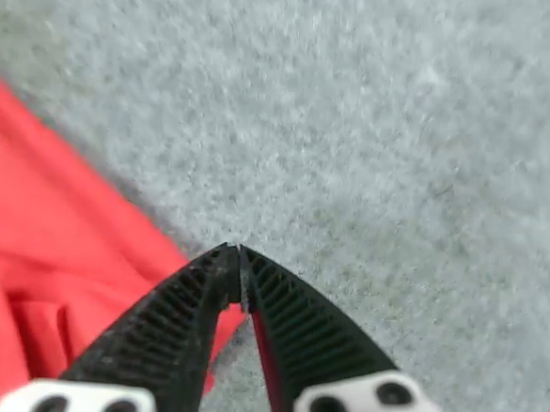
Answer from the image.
From where this photo was taken, how far away is the spot at column 243, row 202? Give it in centimetres. Leave out the unit. 19.3
How much distance lies between the spot at column 149, row 235 and the spot at column 360, row 399, point to point? Give it in centimetres. Leave out the unit. 12.6
Which of these is closer to the viewer: the spot at column 149, row 235 or the spot at column 451, row 135? spot at column 149, row 235
how far behind the spot at column 360, row 399, depth-wise, is the spot at column 409, row 351? Give it in centimetres. Leave out the unit. 14.3
hey which is further back, the spot at column 473, row 280 or the spot at column 323, row 392 spot at column 473, row 280
